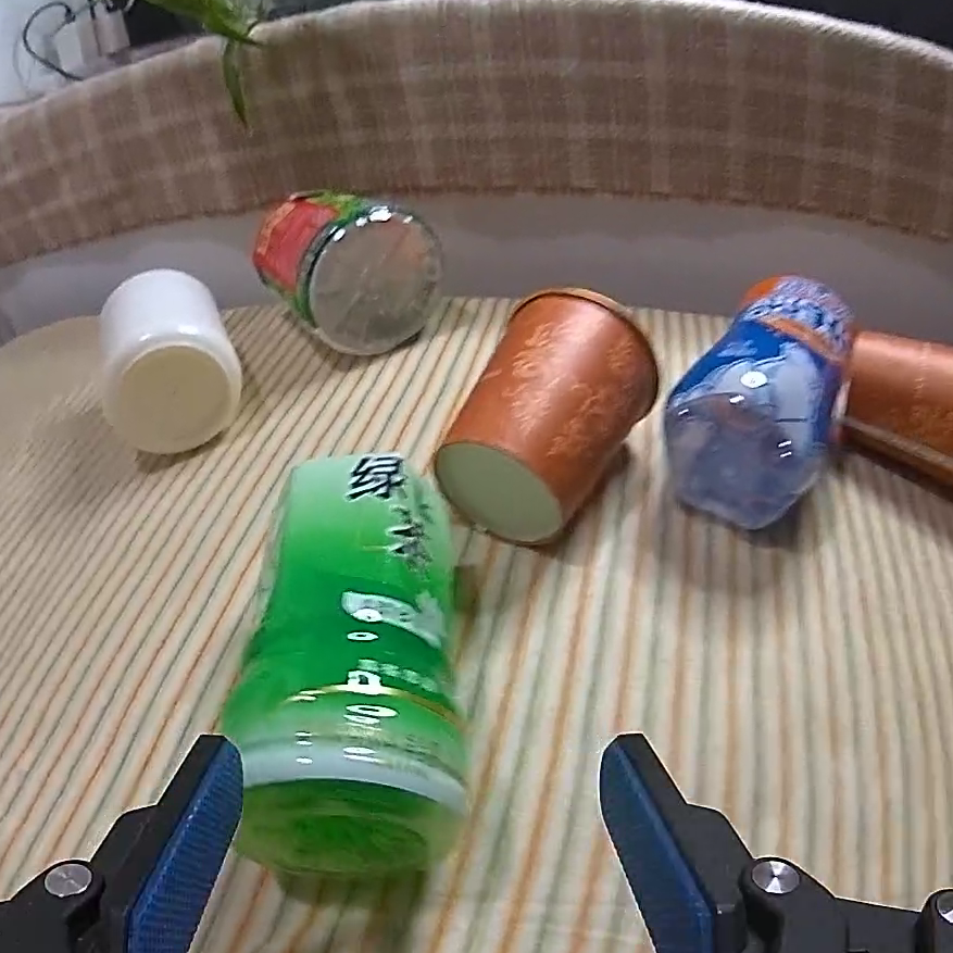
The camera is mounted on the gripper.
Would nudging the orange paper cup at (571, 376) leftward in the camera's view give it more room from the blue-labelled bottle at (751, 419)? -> yes
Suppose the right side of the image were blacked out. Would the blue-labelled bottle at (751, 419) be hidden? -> yes
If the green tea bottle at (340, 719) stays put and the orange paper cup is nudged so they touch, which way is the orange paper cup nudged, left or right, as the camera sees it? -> left
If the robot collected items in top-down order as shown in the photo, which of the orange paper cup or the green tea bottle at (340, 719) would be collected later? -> the green tea bottle
